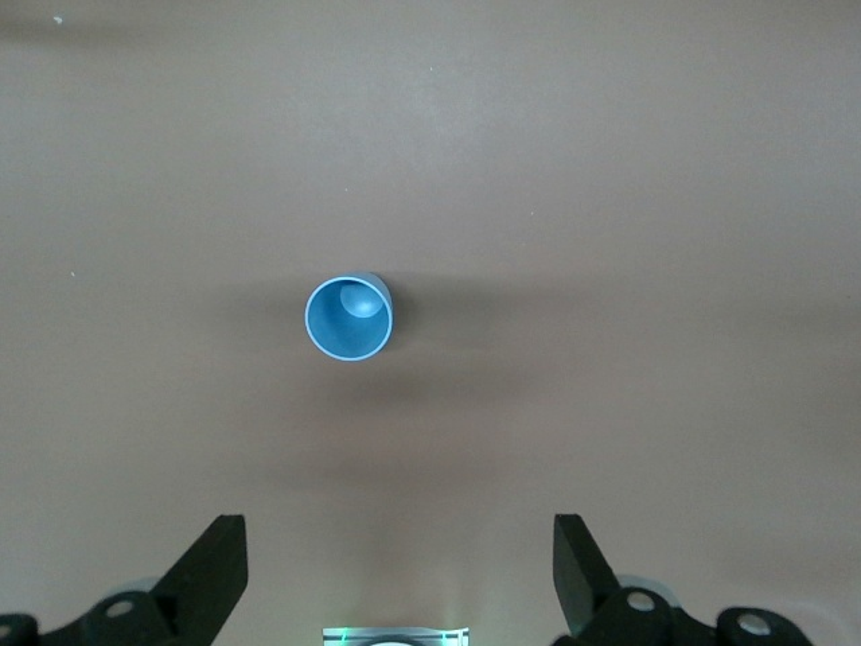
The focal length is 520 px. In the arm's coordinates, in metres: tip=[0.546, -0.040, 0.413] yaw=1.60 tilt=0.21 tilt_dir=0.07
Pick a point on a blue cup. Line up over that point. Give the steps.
Blue cup: at (350, 319)
Spot straight below the gripper: (421, 273)
Offset right in the picture ~ -0.077 m
Offset up in the picture ~ -0.046 m
Picture right, in the arm's axes = (cos(yaw), sin(yaw)) = (cos(1.60), sin(1.60)) = (-0.029, 1.000)
Picture up, in the arm's axes = (-sin(yaw), cos(yaw)) = (-1.000, -0.029)
Move = offset right * picture right + offset up * picture up = -0.077 * (-0.029, 1.000) + (-0.046) * (-1.000, -0.029) = (0.048, -0.076) m
Target = tip + move = (0.546, -0.040) + (0.048, -0.076) = (0.594, -0.116) m
Length of the move = sqrt(0.048**2 + (-0.076)**2) = 0.090 m
Lined up already (within 0.02 m)? 0.090 >= 0.02, so no
